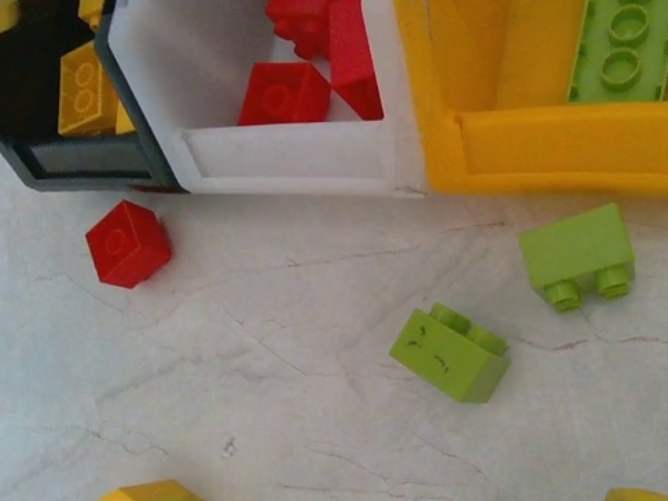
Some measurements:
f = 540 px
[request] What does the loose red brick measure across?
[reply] 4.1 cm
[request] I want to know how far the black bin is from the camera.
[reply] 27.9 cm
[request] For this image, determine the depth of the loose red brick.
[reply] 26.8 cm
